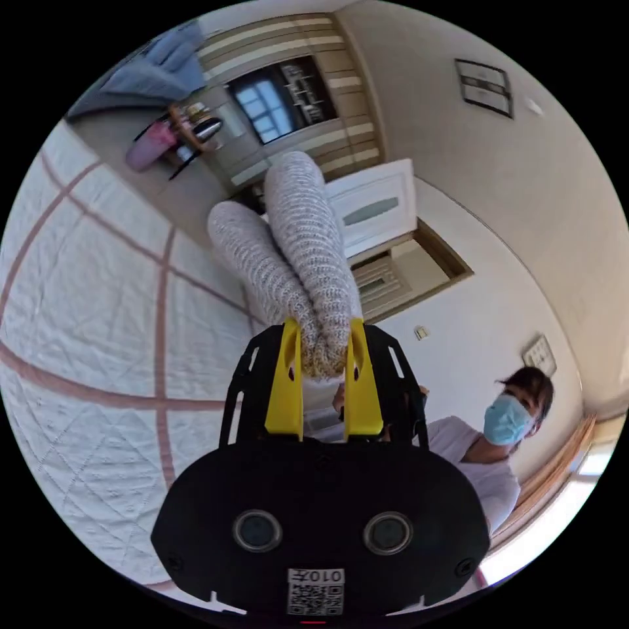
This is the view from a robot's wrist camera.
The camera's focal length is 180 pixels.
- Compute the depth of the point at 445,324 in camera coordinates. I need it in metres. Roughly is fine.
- Roughly 1.5 m
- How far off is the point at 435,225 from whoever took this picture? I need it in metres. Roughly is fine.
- Roughly 1.9 m
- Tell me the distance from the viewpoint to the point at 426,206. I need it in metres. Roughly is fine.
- Roughly 2.0 m
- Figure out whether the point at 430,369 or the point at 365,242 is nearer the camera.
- The point at 430,369
